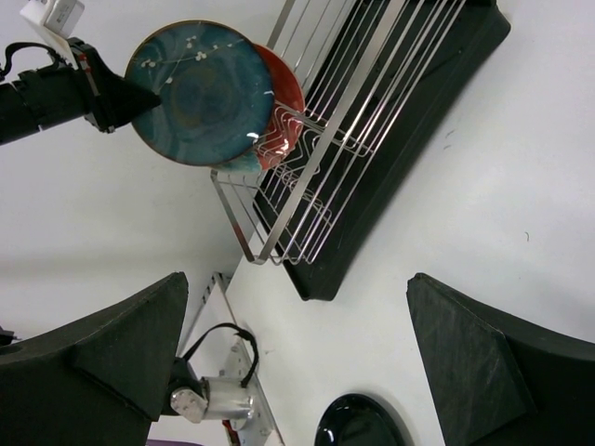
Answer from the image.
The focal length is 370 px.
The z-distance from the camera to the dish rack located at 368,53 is 14 inches.
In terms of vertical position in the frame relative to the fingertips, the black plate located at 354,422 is further down.
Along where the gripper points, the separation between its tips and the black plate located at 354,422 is 1 inch.
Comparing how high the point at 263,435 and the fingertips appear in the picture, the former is lower.
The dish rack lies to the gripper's right.
